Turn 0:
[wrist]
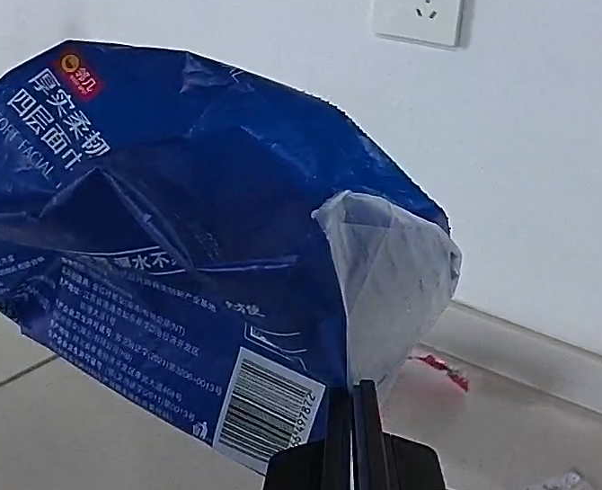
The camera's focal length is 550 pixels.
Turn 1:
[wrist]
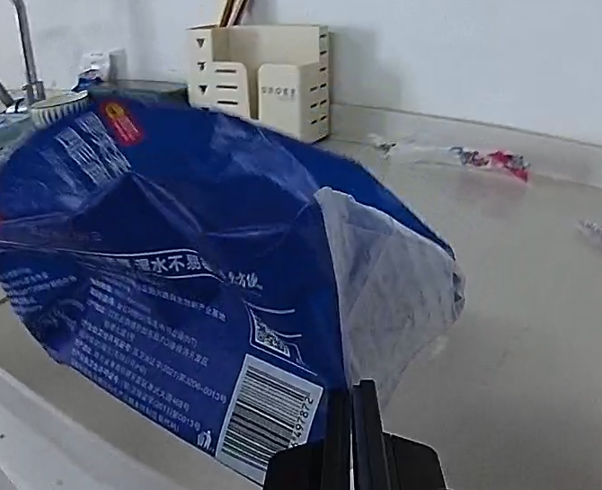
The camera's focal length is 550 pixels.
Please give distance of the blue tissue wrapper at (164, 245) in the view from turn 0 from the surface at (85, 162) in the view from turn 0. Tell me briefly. 1.3 inches or so.
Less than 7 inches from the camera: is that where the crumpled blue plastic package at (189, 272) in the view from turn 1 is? yes
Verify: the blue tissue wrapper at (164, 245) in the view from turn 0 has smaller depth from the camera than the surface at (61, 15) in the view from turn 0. yes
